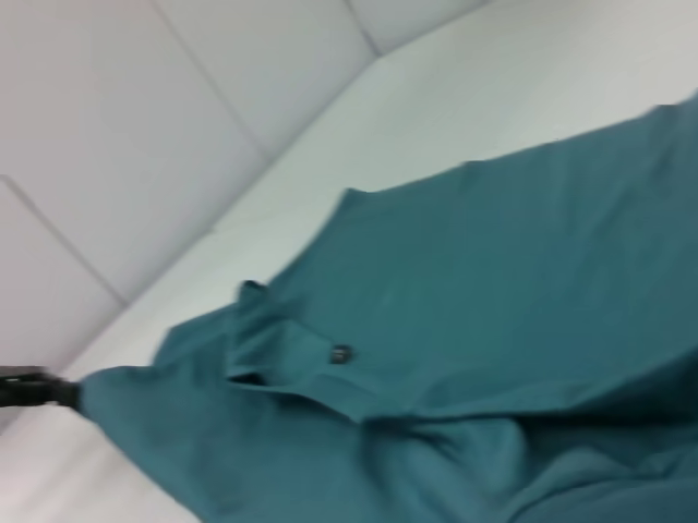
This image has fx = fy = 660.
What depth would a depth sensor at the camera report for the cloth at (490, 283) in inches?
~18.2 inches.

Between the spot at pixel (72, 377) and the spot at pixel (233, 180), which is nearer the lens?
The spot at pixel (72, 377).

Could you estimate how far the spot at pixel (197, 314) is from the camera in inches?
~31.7 inches.

